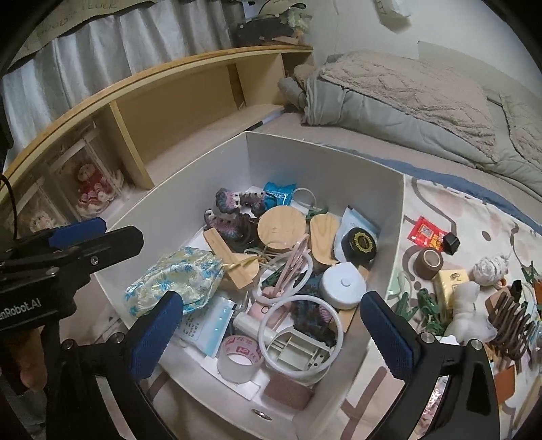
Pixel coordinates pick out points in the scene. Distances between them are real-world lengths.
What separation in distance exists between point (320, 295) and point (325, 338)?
0.150 ft

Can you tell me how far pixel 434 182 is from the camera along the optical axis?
12.90 inches

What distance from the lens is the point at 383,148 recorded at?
1.663 feet

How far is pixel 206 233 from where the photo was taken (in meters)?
0.256

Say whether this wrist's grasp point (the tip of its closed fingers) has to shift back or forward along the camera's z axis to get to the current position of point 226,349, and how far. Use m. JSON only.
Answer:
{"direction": "forward", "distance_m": 0.044}

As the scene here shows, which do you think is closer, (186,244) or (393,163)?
(186,244)

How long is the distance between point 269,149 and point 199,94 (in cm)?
62.2

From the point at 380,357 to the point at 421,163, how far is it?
50.5cm

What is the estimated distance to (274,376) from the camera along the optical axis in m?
0.161

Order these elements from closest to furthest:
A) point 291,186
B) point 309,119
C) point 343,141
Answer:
point 291,186 < point 343,141 < point 309,119

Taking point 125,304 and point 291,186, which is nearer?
point 125,304

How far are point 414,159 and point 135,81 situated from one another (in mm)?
723

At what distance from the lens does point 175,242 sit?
28.3cm

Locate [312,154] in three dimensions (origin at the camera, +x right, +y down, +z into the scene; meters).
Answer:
(0.057, -0.115, 0.287)

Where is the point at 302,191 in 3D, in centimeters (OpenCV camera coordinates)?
(4.9, -6.8, 33.8)

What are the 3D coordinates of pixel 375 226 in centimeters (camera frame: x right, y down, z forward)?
(16.0, -1.1, 30.0)

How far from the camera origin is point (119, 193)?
41.7 cm

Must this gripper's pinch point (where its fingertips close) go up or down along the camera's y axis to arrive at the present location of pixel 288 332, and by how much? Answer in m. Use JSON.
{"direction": "down", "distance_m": 0.056}

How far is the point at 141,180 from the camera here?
0.435m

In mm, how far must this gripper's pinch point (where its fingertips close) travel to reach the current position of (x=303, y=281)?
86

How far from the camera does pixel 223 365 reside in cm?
16.9

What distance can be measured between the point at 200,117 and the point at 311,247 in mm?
754

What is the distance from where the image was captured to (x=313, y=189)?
32.8 cm

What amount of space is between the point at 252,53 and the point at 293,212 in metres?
0.639

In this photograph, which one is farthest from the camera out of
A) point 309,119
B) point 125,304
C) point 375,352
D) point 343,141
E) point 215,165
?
point 309,119

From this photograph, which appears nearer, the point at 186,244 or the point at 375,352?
the point at 375,352

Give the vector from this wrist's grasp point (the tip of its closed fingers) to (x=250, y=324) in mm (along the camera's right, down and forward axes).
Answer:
(-23, 55, 65)
